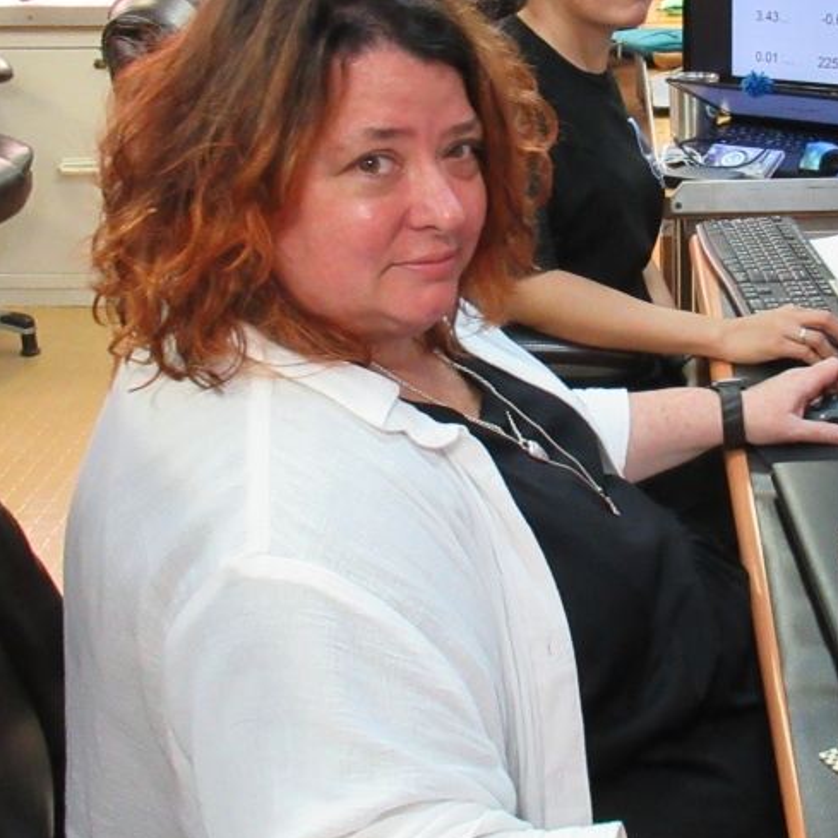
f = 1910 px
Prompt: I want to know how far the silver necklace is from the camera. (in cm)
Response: about 136 cm

